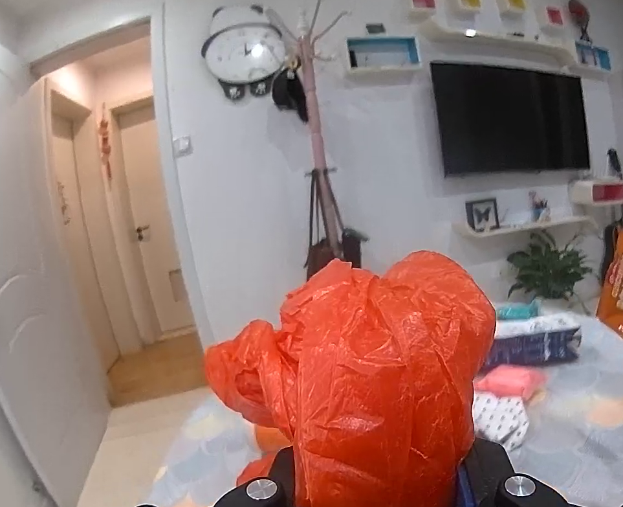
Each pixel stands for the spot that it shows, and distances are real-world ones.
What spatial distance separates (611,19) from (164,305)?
4231 mm

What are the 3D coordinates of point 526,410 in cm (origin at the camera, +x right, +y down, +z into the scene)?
(19.0, 13.8, 29.7)

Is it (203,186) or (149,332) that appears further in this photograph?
(149,332)

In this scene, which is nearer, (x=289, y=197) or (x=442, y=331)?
(x=442, y=331)

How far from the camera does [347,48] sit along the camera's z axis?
1741 millimetres

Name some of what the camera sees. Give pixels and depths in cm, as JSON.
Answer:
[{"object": "crumpled orange plastic bag", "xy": [372, 391], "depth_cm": 7.8}]

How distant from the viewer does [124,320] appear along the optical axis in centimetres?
306.6

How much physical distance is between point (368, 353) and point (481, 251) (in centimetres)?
212.6

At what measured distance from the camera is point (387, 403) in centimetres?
7.7

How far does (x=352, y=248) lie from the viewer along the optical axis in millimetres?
1662

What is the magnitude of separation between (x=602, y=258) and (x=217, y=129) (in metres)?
2.454

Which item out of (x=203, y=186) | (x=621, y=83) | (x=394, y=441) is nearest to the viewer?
(x=394, y=441)

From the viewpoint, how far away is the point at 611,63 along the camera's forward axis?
6.447ft

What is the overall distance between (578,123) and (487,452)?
8.391 feet

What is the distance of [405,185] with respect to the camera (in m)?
1.916

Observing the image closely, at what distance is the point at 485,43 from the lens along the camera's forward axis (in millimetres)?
1850

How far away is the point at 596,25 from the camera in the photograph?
1915mm

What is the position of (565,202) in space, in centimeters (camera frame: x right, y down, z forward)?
(152.3, -36.8, 206.8)
